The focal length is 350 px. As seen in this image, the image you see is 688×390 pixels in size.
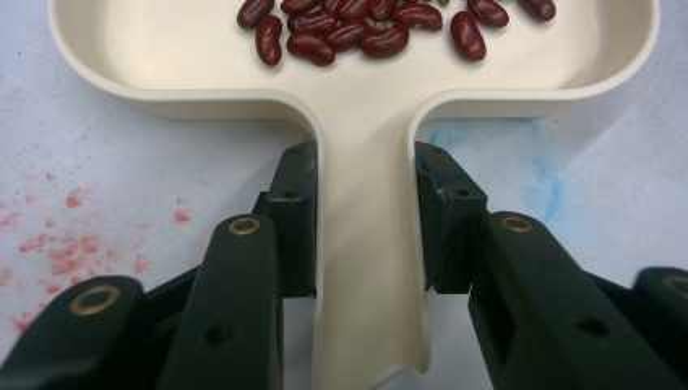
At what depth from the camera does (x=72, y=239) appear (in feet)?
0.341

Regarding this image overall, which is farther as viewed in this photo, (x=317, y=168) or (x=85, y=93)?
(x=85, y=93)

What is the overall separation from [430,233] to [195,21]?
97mm

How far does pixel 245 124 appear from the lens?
0.111 metres

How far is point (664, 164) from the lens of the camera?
0.119 metres

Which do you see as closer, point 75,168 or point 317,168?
point 317,168

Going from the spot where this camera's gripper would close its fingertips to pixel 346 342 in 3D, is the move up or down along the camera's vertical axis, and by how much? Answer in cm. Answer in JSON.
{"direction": "down", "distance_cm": 4.3}

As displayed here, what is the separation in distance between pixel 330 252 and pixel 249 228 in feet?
0.122

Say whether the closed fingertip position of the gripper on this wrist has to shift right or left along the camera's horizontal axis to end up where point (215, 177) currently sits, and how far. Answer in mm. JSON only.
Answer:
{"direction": "left", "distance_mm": 45}

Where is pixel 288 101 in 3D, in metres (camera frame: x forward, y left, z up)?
(0.089, 0.014, 0.024)

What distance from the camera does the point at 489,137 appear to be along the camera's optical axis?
0.118 meters

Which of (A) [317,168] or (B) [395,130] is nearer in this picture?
(A) [317,168]

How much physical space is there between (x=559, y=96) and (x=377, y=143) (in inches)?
1.93

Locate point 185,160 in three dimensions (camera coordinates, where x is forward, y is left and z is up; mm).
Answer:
(111, 50, 11)

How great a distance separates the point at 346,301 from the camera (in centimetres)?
9.4

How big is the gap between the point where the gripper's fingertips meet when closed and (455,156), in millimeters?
33

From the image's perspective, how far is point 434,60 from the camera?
111 mm

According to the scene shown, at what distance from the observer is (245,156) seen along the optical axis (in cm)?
11.3

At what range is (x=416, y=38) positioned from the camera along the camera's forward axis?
0.369 feet

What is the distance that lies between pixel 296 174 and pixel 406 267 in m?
0.040

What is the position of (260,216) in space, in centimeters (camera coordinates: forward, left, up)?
(6.5, 1.5, -0.4)

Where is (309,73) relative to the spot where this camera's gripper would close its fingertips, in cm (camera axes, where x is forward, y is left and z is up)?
(0.1, 1.6, 3.3)

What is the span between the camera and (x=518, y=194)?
0.114 metres
